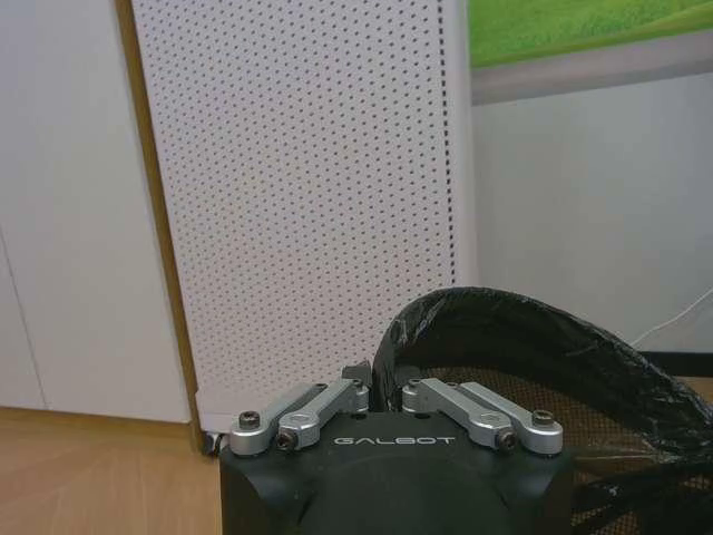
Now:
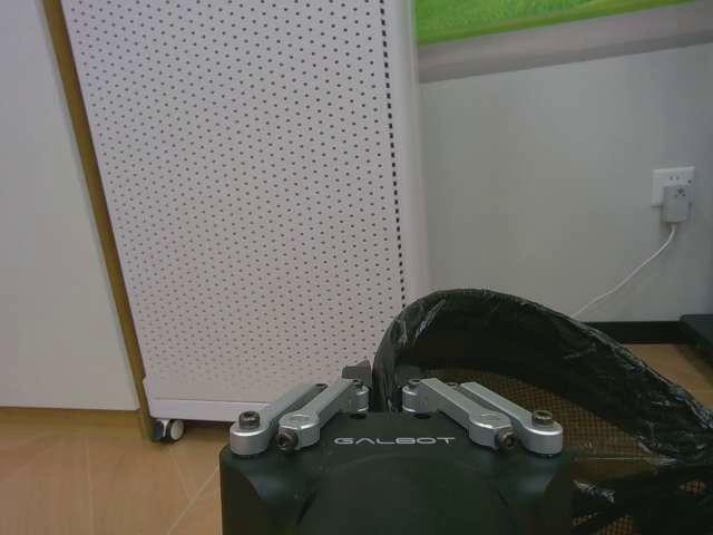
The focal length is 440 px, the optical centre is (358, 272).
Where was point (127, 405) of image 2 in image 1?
[179, 417]
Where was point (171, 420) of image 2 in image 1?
[220, 435]
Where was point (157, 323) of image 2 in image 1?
[212, 339]
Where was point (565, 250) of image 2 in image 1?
[621, 275]
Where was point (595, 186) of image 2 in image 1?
[655, 210]
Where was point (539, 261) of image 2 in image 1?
[593, 286]
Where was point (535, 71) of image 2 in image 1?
[591, 93]
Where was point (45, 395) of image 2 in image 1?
[104, 403]
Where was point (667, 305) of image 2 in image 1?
out of view
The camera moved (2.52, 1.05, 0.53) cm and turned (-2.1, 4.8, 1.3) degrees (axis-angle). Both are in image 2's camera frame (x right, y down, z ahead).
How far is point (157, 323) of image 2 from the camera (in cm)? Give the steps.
Match in image 1: (212, 339)
Lens distortion: small
Without the rotation = (212, 339) rotated by (2.1, -4.8, -1.3) degrees = (172, 328)
Disparity in x = 172 - 157 = 15 px
Pixels from centre = 172 - 358 = -186 px
Depth = (focal length × move right - pixels from centre × move ahead) / disparity = (440 × 2.52 - (-186) × 0.53) / 15 = (1108.8 - (-98.58)) / 15 = 1207.38 / 15 = 80.5 cm
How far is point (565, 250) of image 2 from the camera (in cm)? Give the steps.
Match in image 1: (621, 275)
Lens distortion: small
Without the rotation = (621, 275) rotated by (2.1, -4.8, -1.3) degrees = (573, 254)
Disparity in x = 573 - 565 = 8 px, too small to triangulate
Estimated depth ≈ 107.7 cm
